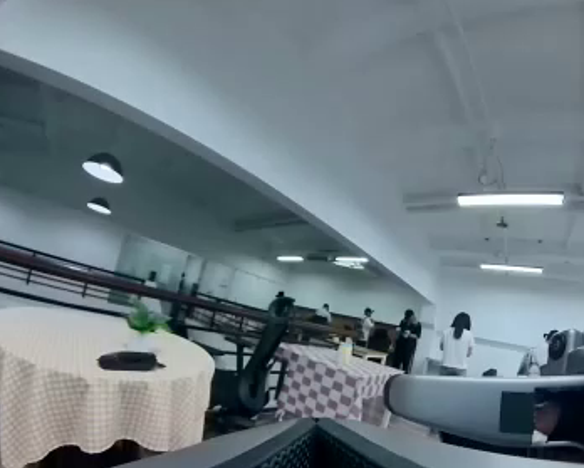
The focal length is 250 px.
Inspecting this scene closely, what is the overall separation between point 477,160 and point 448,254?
9.504 ft

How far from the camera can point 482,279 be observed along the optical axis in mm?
4976

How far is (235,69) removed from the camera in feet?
7.50

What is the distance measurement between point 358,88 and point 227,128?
5.312ft

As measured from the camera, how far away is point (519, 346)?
12.503ft

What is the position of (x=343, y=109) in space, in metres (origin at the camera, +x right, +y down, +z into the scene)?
(0.609, -1.575, 3.110)

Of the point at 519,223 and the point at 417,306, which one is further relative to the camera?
the point at 417,306

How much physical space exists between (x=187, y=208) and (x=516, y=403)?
698.4 centimetres

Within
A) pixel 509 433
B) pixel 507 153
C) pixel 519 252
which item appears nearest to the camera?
pixel 509 433

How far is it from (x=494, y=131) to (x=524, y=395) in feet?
11.83

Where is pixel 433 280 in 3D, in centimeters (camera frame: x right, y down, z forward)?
(342.2, 103.0, 550.5)

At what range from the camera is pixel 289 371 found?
1.78m

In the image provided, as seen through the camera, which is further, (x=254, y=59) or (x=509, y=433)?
(x=254, y=59)

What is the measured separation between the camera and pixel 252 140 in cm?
234.6

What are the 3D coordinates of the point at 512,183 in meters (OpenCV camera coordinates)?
(3.195, -0.914, 3.044)

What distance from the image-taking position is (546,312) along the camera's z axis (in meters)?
3.70

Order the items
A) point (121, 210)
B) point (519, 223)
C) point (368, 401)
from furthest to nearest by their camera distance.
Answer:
point (121, 210) → point (519, 223) → point (368, 401)

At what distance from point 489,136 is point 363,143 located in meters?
1.65

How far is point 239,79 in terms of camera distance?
230.6 cm

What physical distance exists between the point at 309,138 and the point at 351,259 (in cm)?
381.0

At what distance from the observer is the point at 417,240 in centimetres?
488.1

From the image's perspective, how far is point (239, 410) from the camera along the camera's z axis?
128.9 cm

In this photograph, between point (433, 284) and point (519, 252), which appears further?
point (433, 284)
